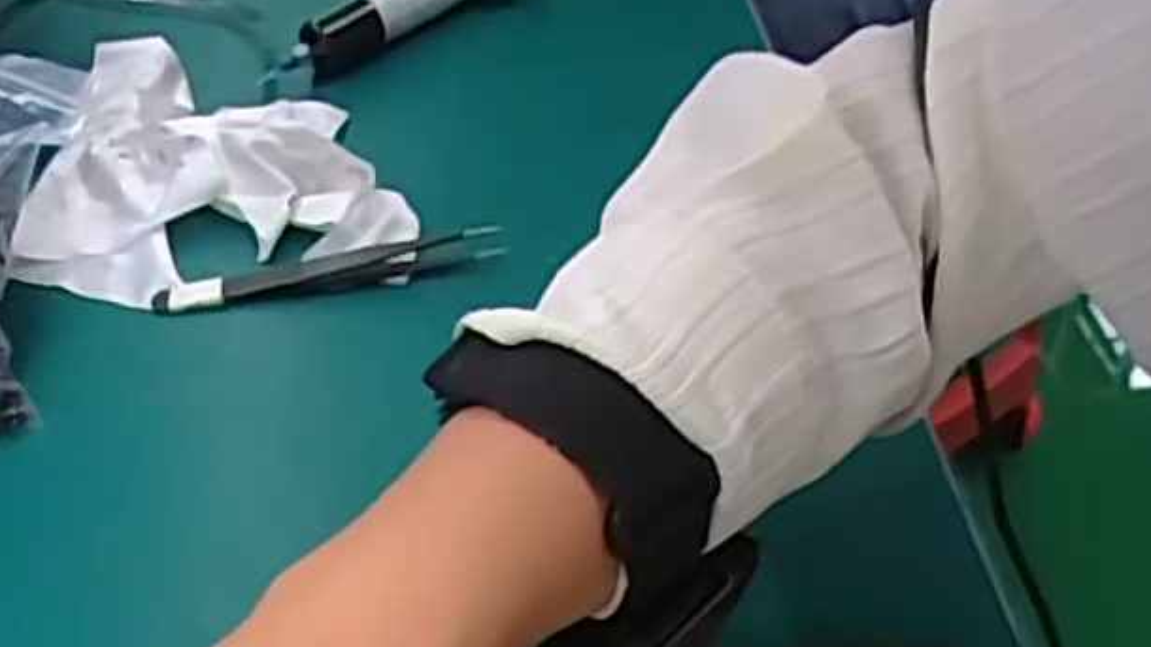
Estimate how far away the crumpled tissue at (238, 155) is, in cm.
52.1
